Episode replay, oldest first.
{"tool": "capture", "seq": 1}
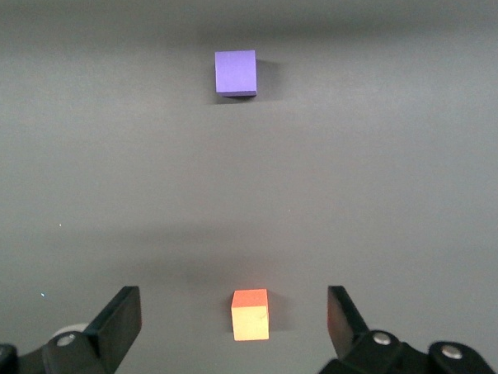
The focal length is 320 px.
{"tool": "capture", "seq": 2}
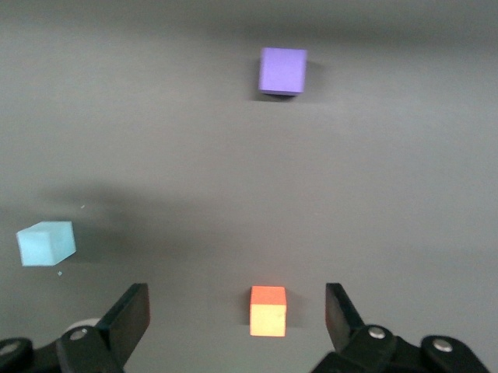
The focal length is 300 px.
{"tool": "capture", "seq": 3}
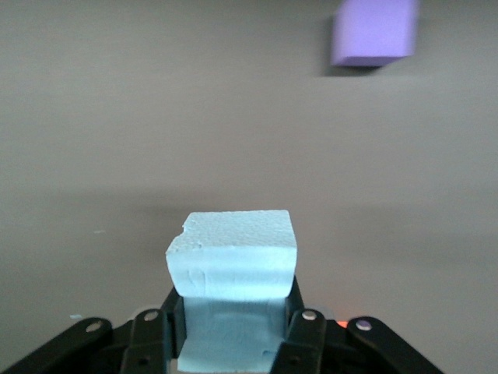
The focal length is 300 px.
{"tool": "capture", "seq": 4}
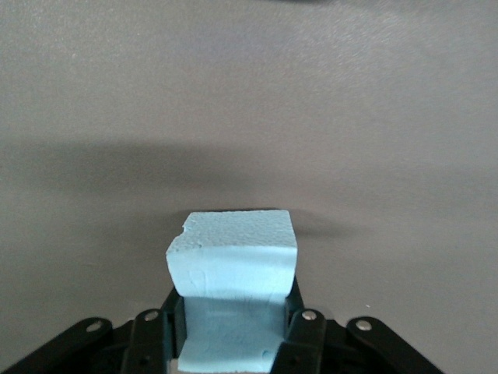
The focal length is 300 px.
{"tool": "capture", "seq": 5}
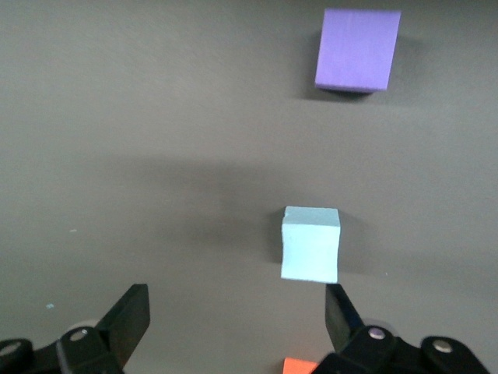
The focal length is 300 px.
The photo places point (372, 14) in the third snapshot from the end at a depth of thirty centimetres.
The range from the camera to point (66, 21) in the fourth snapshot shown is seventeen centimetres.
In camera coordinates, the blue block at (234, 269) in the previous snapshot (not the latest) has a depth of thirteen centimetres.
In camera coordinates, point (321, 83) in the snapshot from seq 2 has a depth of fifty centimetres.
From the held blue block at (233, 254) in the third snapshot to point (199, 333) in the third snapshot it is four centimetres.
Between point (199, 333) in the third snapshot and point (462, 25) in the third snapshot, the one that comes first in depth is point (199, 333) in the third snapshot.
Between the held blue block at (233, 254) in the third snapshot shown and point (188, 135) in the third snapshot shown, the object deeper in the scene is point (188, 135) in the third snapshot shown.
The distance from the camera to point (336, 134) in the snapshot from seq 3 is thirty-eight centimetres.
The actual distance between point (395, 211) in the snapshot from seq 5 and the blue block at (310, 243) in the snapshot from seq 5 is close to twelve centimetres.
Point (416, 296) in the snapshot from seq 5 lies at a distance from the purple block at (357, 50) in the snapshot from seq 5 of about twenty-nine centimetres.
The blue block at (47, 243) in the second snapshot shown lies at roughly fifty-two centimetres from the camera.
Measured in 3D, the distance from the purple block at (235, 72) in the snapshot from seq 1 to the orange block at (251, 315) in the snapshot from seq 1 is forty centimetres.
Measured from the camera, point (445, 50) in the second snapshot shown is forty-eight centimetres away.
